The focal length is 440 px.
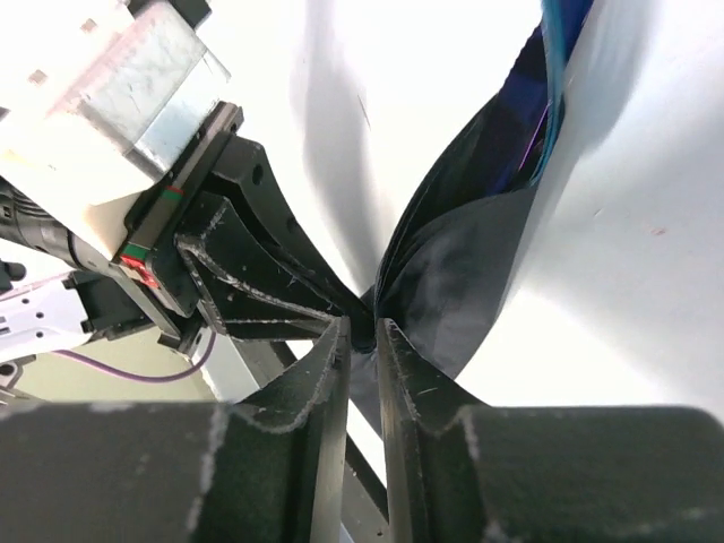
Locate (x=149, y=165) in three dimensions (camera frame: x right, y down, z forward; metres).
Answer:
(-0.049, -0.024, 0.098)

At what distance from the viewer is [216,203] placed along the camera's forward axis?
15.1 centimetres

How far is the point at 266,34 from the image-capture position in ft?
0.759

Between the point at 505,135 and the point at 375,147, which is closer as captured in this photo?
the point at 505,135

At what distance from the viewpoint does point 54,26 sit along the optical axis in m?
0.090

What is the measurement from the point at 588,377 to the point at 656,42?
97 mm

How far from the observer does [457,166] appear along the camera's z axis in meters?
0.148

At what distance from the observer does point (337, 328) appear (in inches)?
5.16

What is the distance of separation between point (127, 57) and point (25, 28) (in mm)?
22

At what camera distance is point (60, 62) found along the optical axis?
0.295 feet

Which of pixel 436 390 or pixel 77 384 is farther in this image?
pixel 77 384

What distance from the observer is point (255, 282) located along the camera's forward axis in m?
0.174

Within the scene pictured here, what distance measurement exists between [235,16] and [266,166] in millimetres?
140

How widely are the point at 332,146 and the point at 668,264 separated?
156 mm

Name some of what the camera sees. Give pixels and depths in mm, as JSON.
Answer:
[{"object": "napkin", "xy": [454, 284], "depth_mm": 165}]

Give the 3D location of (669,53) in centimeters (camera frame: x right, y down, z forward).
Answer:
(6.6, -4.8, 9.5)

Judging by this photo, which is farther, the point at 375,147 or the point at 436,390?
the point at 375,147

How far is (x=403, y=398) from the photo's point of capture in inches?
3.17
